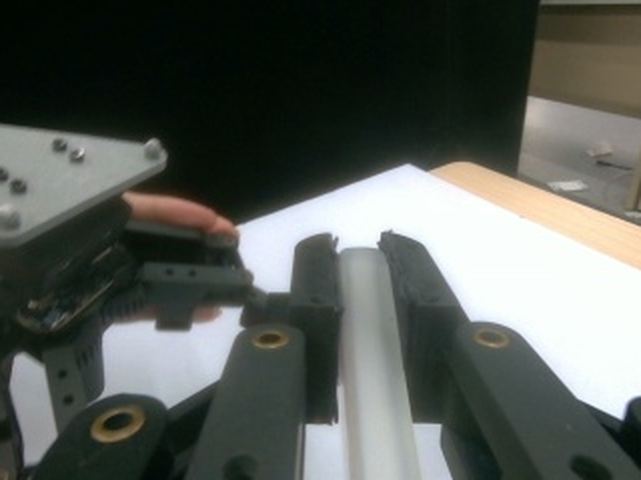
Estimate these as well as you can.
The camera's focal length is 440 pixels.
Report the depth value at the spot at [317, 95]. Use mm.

The spot at [317, 95] sits about 1128 mm away.

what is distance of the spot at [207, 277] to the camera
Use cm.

19.5 cm, roughly.

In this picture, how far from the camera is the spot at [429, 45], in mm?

That's 1368 mm.

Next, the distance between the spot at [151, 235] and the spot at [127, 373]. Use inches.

My estimate is 7.6 in.

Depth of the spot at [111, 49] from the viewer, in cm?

It's roughly 78.2 cm from the lens.

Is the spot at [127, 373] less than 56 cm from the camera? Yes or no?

Yes

